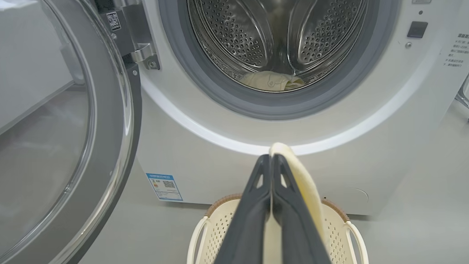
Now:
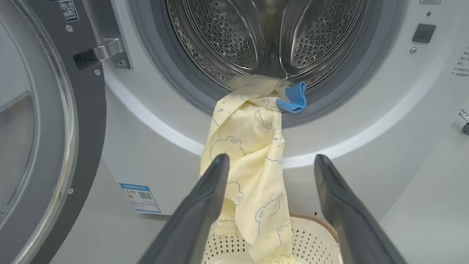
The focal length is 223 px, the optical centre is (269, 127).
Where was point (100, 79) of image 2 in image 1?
[137, 78]
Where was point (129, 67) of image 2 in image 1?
[158, 68]
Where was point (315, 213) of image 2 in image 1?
[324, 197]
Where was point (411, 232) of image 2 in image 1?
[416, 217]
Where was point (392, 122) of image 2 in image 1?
[392, 110]
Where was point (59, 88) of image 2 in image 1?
[118, 85]
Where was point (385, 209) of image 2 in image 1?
[390, 194]
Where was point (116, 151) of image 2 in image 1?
[145, 143]
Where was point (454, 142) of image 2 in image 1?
[460, 132]
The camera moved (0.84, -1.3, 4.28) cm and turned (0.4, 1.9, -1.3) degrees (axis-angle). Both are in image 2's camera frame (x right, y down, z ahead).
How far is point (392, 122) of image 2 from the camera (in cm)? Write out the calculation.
In image 1: (392, 110)
Lens distortion: small
Corrected for the turn = (392, 110) rotated by (-0.4, -1.9, 1.3) degrees = (383, 115)
Shift in x = 383 - 392 = -9 px, too small to triangulate
Depth by eye ≈ 32.5 cm
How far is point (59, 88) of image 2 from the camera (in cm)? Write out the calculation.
In image 1: (118, 85)
Lens distortion: too large to triangulate
Depth by eye ≈ 16.6 cm
